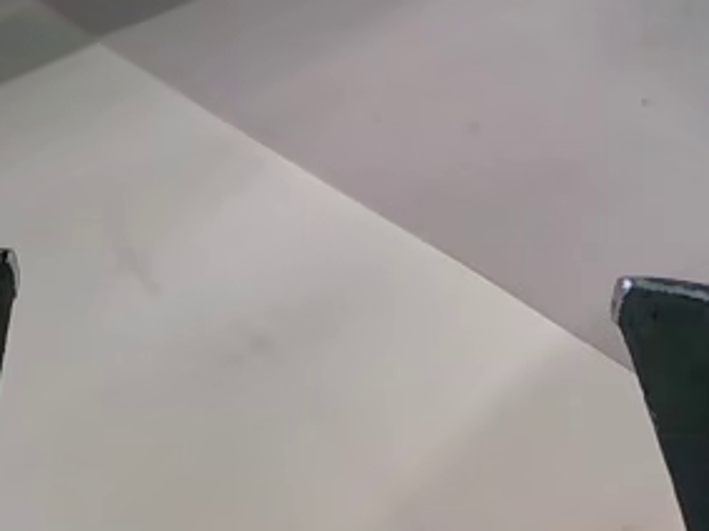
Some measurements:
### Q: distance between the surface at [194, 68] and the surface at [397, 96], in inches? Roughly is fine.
3

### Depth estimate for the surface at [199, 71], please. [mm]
421

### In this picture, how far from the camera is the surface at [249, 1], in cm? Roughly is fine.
47

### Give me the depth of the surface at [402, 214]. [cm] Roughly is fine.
36

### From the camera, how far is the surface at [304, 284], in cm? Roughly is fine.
33

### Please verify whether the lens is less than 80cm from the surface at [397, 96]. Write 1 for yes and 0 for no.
1

